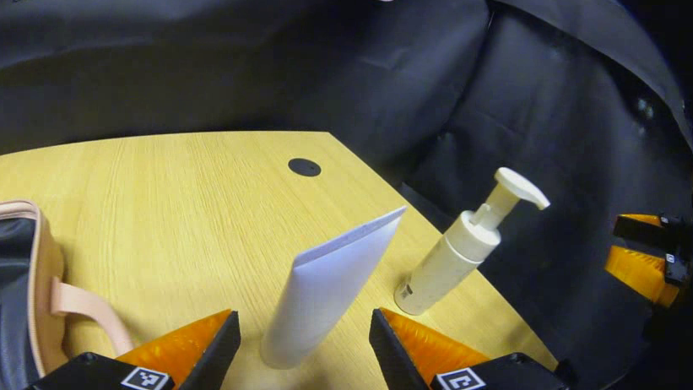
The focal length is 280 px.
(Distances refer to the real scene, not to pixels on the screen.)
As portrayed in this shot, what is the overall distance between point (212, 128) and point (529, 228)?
0.831m

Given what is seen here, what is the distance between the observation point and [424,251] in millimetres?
357

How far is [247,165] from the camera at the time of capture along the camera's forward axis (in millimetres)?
372

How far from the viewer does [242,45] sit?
0.320 meters

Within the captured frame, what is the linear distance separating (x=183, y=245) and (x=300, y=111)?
34.9 centimetres

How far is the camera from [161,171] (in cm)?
29.4

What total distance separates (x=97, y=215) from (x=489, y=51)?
0.932 metres

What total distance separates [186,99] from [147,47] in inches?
4.74

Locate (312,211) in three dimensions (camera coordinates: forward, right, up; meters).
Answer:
(0.340, -0.043, -0.024)

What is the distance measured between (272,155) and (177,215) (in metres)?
0.200

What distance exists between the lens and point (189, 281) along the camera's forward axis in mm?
198

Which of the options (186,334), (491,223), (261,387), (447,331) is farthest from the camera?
(447,331)

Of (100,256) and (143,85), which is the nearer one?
(100,256)

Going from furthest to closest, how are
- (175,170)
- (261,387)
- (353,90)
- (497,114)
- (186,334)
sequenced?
(497,114) > (353,90) > (175,170) > (261,387) > (186,334)

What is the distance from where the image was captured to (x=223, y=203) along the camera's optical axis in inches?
11.54

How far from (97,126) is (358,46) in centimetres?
46.9

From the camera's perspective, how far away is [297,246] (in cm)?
28.2

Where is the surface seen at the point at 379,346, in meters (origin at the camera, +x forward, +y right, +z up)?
(0.117, 0.020, -0.088)

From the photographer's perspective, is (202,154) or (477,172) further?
(477,172)

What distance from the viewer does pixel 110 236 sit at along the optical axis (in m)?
0.191

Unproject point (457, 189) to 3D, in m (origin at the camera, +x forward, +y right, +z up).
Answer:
(0.731, 0.325, 0.020)

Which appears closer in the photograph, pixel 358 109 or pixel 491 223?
pixel 491 223

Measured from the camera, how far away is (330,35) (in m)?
0.380
